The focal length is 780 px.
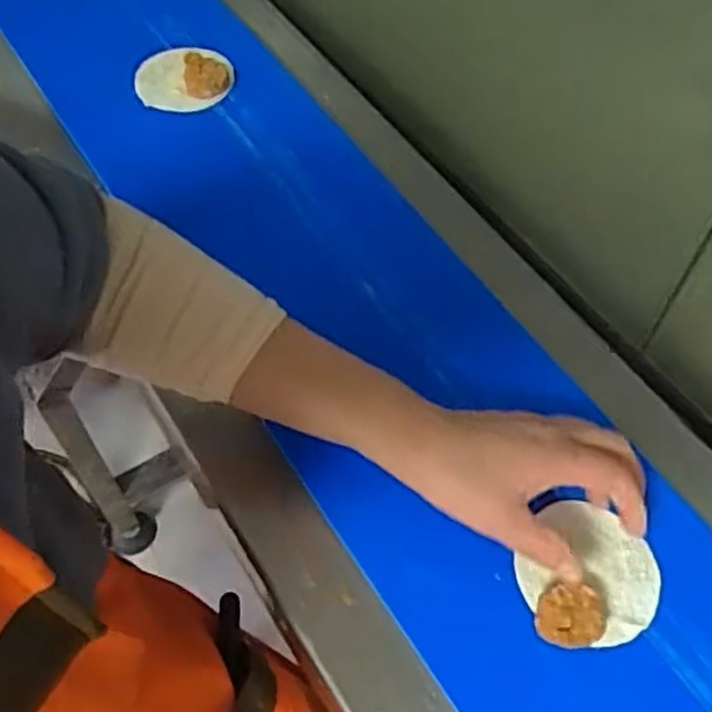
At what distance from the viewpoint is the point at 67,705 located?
29.8cm

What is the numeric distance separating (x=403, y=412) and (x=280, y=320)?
9.0cm

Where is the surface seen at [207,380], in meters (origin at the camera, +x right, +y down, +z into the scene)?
(-0.089, 0.015, 0.469)

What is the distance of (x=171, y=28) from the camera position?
2.519 ft

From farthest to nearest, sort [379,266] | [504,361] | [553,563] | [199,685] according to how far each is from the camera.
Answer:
1. [379,266]
2. [504,361]
3. [199,685]
4. [553,563]

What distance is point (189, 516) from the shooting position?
139.3 centimetres

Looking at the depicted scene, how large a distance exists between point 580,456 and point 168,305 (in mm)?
252

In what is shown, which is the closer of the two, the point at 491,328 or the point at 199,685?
the point at 199,685

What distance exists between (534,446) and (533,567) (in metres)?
0.079

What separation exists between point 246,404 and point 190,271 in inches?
3.35

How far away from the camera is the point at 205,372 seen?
0.467 metres

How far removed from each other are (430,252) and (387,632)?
0.979 ft

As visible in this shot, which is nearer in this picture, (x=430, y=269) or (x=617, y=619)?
(x=617, y=619)

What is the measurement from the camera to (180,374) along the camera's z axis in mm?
469

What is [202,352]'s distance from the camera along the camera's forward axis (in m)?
0.463

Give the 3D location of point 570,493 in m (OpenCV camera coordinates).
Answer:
(0.137, 0.089, 0.500)

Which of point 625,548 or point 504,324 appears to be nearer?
point 625,548

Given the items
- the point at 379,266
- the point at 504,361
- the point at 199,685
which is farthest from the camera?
the point at 379,266

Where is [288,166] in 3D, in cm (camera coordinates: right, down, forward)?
(-5.8, -16.2, 67.8)

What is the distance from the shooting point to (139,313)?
0.458 metres

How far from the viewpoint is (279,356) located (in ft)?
1.506

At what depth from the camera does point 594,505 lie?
1.631 ft
